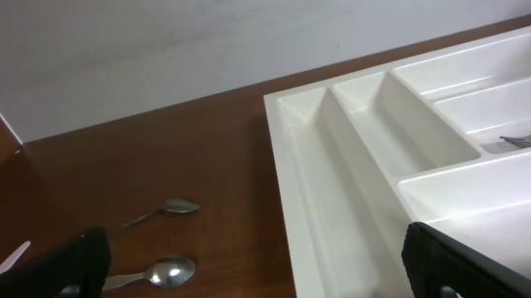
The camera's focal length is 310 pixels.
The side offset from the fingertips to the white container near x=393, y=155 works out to six inches to the right.
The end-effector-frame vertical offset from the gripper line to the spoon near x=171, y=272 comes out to seven inches down.
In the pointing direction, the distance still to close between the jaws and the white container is nine inches.
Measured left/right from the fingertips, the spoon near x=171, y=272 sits three inches to the left.
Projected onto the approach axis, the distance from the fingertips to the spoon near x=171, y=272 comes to five inches.
